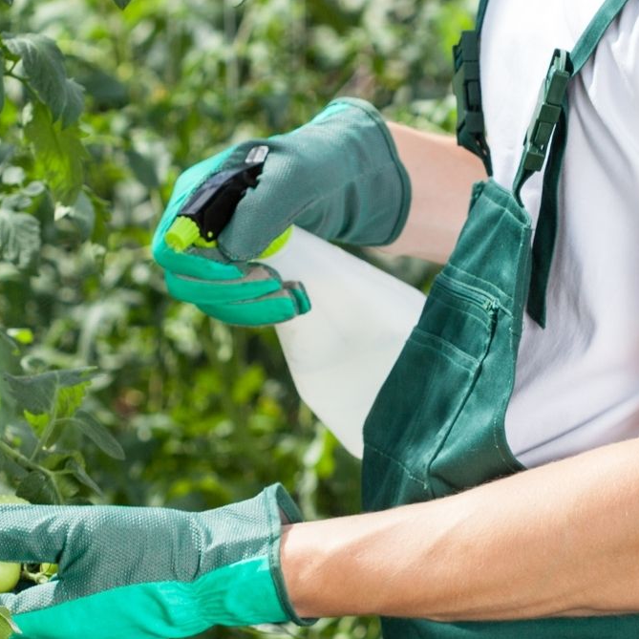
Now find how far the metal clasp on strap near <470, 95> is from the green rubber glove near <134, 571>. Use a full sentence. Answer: From the green rubber glove near <134, 571> to the metal clasp on strap near <470, 95> it is 448 millimeters.
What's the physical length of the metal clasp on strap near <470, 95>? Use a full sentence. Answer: At its longest, the metal clasp on strap near <470, 95> measures roughly 101 millimeters.
